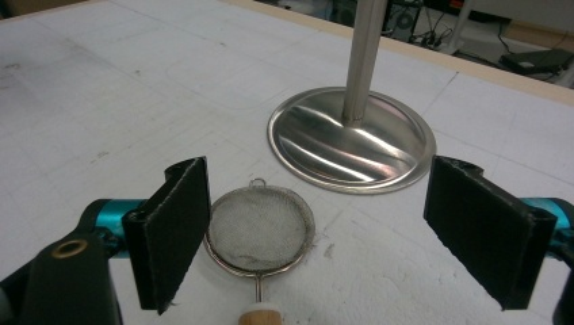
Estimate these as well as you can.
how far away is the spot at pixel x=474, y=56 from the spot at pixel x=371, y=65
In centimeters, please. ~199.8 centimeters
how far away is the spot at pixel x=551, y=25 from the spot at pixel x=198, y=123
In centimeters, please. ~182.9 centimeters
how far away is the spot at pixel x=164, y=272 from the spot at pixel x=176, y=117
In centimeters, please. ~23.5 centimeters
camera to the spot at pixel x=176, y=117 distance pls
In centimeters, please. The spot at pixel x=176, y=117 sits about 28.1 centimeters away.
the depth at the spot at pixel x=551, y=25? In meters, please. 1.373 meters or so.
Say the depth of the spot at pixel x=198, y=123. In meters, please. Roughly 0.274 meters.
